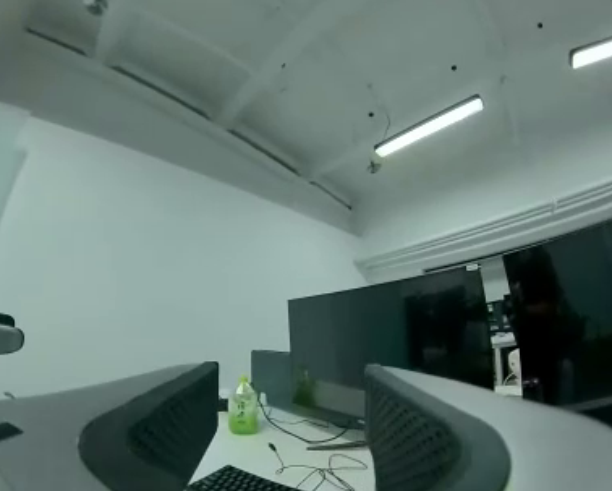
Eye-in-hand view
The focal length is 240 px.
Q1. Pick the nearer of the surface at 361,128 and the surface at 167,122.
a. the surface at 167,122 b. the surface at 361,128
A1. a. the surface at 167,122

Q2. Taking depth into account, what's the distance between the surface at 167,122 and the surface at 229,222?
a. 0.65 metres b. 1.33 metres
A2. b. 1.33 metres

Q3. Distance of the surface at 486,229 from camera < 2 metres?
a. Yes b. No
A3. b. No

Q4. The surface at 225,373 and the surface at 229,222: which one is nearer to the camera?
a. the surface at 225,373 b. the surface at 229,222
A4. a. the surface at 225,373

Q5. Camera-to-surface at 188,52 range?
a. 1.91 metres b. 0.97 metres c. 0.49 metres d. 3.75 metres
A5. a. 1.91 metres

